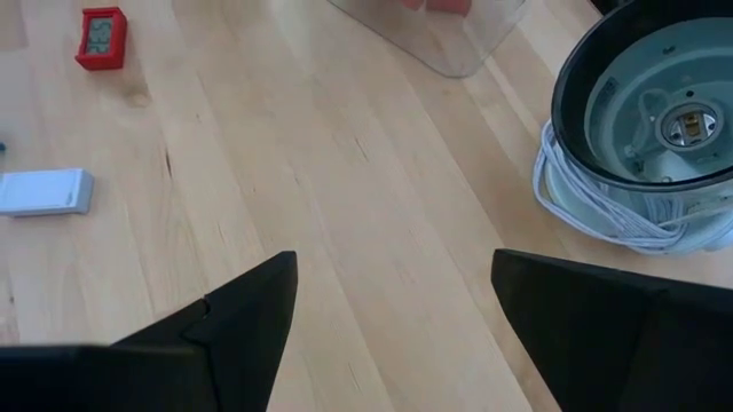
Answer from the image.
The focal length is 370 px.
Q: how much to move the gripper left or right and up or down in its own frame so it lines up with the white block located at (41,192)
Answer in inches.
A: 10.8 inches left and 1.6 inches down.
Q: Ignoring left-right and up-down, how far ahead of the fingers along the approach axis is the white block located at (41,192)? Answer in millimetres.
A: 188 millimetres.
